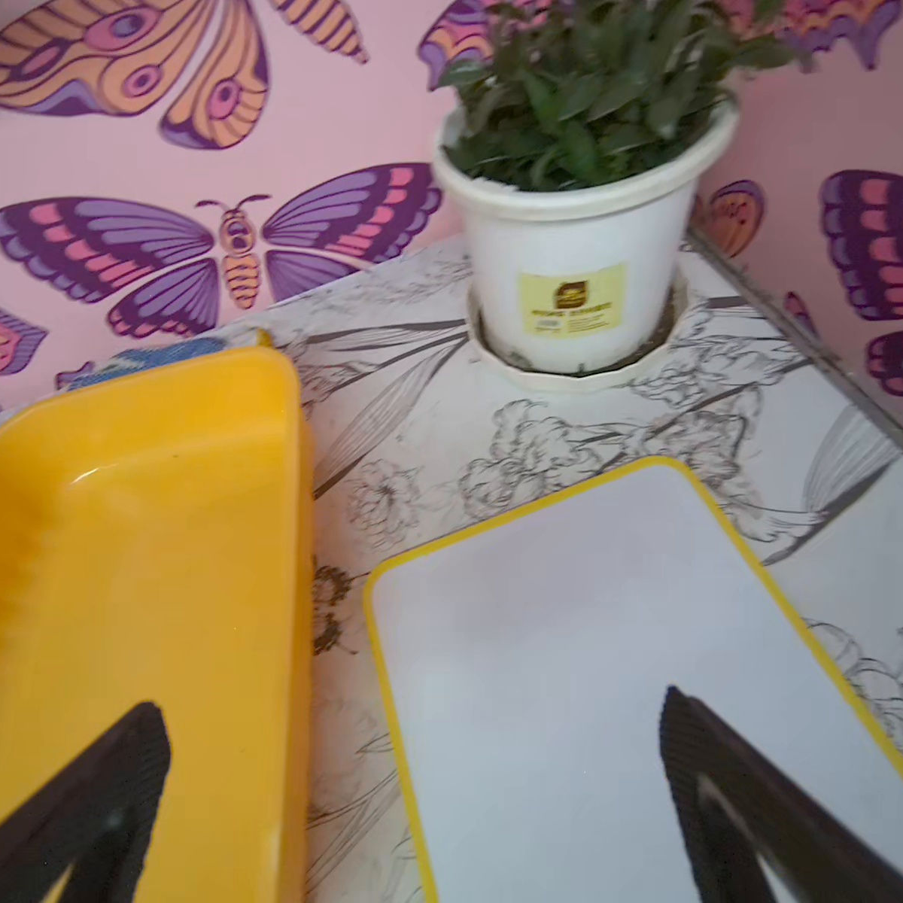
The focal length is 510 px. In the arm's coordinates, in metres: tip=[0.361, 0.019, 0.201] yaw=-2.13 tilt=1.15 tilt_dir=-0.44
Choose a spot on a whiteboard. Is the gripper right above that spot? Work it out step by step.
Whiteboard: pixel (539, 625)
Spot straight below the gripper: (519, 817)
Offset right in the picture ≈ 0.021 m
Offset up in the picture ≈ 0.082 m
Picture right, in the arm's axes = (cos(yaw), sin(yaw)) = (cos(-2.13), sin(-2.13)) = (-0.531, -0.848)
Picture up, in the arm's axes = (-sin(yaw), cos(yaw)) = (0.848, -0.531)
Move = offset right × picture right + offset up × picture up = 0.021 × (-0.531, -0.848) + 0.082 × (0.848, -0.531) = (0.058, -0.061) m
Goal = tip + move = (0.361, 0.019) + (0.058, -0.061) = (0.419, -0.042) m
Length of the move = √(0.058² + (-0.061)²) = 0.084 m
Lined up (within 0.02 m)? 0.084 ≥ 0.02, so no
